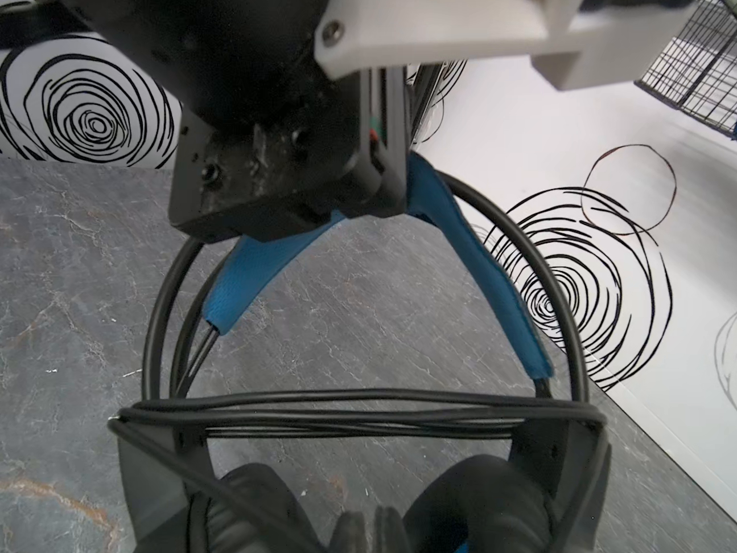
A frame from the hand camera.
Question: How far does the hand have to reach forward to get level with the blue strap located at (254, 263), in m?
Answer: It's 0.082 m.

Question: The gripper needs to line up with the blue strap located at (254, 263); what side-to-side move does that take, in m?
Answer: It comes to 0.042 m left.

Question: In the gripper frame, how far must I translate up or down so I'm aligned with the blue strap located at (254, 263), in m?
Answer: Shift 0.034 m up.

